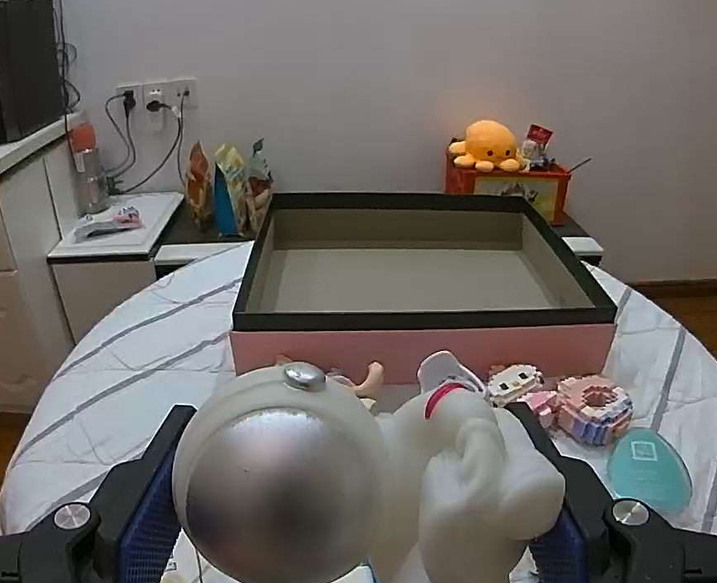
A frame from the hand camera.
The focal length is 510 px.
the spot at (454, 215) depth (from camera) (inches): 22
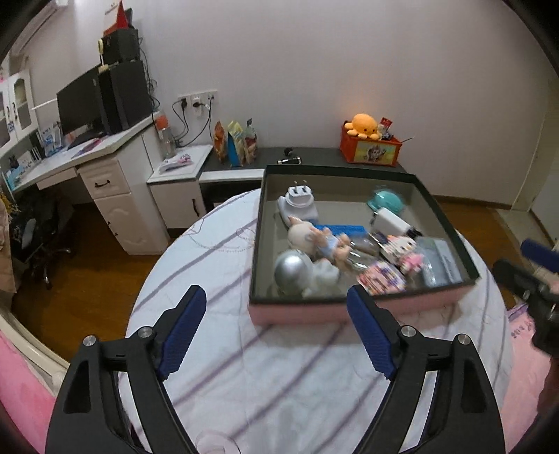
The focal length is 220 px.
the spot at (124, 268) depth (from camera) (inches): 44
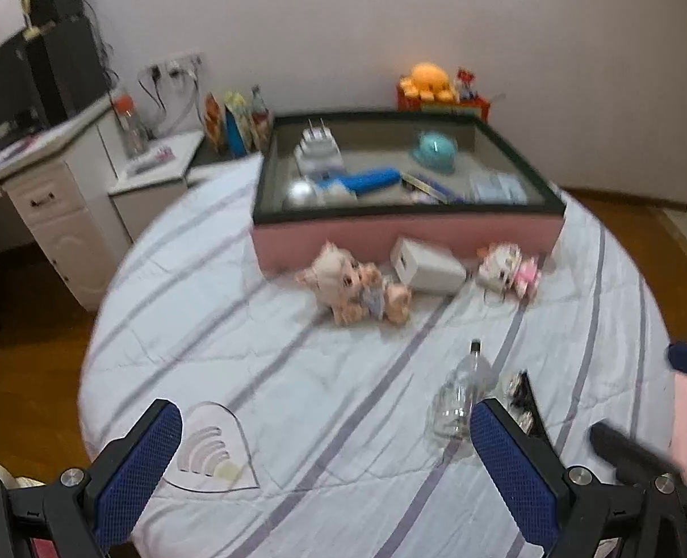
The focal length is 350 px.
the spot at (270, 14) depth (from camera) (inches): 39
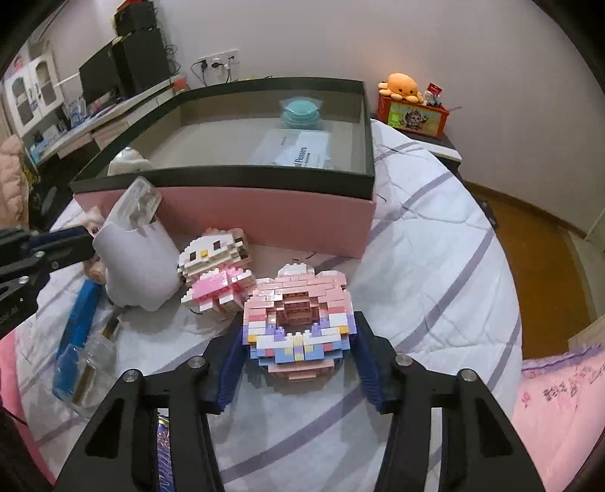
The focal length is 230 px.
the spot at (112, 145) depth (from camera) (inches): 7
